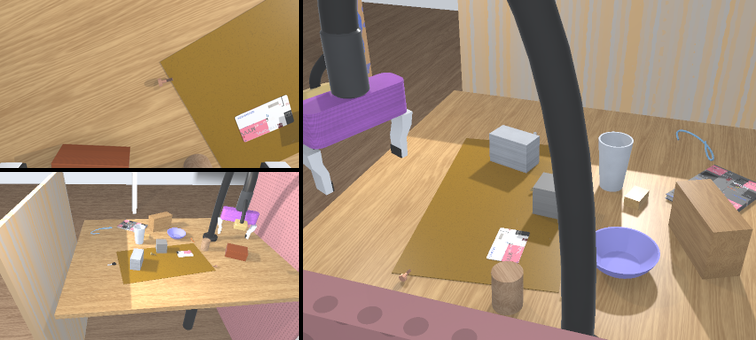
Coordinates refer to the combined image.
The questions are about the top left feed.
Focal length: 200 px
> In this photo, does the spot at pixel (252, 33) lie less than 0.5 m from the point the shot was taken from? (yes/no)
Yes.
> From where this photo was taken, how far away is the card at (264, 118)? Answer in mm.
318 mm.
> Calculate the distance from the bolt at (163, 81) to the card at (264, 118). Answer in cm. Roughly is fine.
18 cm.
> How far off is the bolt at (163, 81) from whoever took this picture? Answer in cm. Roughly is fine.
28 cm.
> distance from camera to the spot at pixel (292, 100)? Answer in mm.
310 mm.
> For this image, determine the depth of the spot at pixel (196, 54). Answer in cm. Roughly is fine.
28 cm.
